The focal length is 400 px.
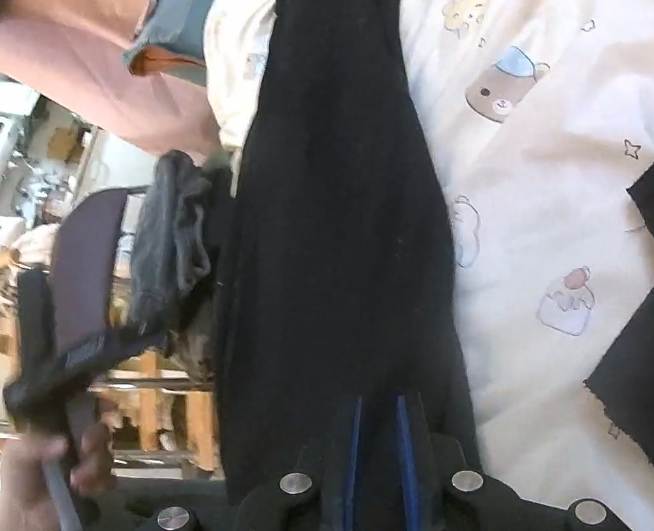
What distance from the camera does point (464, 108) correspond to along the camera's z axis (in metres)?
0.220

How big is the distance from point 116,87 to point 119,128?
106mm

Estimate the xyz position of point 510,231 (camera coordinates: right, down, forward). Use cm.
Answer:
(8.7, -1.8, 17.8)

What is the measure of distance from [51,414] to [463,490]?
30.5cm

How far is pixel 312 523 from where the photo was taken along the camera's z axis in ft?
0.224

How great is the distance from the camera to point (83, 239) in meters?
0.799

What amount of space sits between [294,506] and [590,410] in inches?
4.74

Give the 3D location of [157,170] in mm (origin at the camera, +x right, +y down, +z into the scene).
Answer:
(-252, -143, 548)

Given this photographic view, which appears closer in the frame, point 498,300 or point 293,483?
point 293,483

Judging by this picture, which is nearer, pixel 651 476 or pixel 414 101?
pixel 651 476

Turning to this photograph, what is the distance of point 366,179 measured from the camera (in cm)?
25.4

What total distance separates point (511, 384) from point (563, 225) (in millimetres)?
75

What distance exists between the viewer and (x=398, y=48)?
0.281m

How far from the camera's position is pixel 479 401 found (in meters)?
0.170

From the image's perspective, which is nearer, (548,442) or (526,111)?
(548,442)

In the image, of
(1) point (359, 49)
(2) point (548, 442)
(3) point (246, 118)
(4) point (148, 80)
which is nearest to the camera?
(2) point (548, 442)

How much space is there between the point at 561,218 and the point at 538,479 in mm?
115

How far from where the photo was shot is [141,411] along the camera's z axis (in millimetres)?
1671

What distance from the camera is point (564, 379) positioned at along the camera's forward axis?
0.138 m

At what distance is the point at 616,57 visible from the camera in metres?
0.139

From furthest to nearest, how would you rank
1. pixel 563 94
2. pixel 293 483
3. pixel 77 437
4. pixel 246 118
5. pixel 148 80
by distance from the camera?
1. pixel 148 80
2. pixel 246 118
3. pixel 77 437
4. pixel 563 94
5. pixel 293 483

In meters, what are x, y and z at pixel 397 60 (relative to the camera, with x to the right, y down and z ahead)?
(0.048, -0.158, 0.275)

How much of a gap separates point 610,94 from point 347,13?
26.1 centimetres
